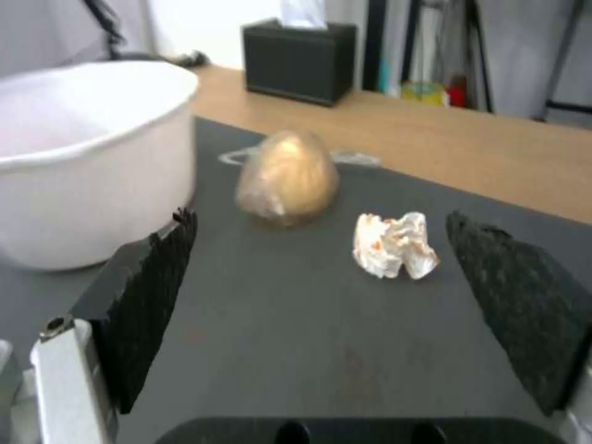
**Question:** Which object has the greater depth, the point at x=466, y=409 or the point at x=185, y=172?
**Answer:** The point at x=185, y=172.

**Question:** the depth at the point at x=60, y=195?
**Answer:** Around 22.7 cm.

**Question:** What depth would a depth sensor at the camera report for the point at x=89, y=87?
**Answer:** Around 38.0 cm.

